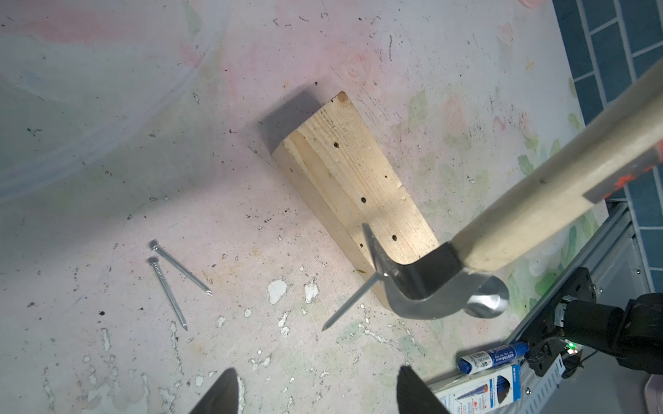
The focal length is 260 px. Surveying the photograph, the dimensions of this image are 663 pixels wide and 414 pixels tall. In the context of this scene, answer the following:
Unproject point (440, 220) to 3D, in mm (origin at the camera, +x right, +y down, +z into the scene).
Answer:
(139, 19, 337)

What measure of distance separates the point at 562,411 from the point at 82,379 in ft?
2.186

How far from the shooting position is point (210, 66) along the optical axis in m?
0.227

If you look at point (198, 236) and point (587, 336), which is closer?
point (198, 236)

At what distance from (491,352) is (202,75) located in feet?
1.484

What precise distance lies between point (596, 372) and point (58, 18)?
866mm

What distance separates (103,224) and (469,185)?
0.405 meters

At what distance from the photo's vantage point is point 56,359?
16.3cm

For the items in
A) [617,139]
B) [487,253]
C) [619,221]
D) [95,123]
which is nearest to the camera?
[617,139]

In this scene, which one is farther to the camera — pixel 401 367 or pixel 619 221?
pixel 619 221

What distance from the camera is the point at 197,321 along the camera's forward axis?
8.04 inches

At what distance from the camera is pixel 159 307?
194 millimetres

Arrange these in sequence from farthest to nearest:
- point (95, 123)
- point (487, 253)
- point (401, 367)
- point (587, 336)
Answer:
point (587, 336), point (95, 123), point (487, 253), point (401, 367)

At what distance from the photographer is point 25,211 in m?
0.165

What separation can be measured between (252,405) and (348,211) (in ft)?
0.610

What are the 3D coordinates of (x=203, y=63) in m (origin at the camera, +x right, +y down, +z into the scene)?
(-0.112, -0.116, 0.225)

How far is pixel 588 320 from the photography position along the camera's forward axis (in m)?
0.395

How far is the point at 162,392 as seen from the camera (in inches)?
7.44

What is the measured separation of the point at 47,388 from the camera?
160 millimetres

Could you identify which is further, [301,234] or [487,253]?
[301,234]

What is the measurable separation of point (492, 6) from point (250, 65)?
38.5 centimetres

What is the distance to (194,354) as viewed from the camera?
7.92 inches

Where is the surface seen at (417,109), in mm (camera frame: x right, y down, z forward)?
(104, -110, 332)
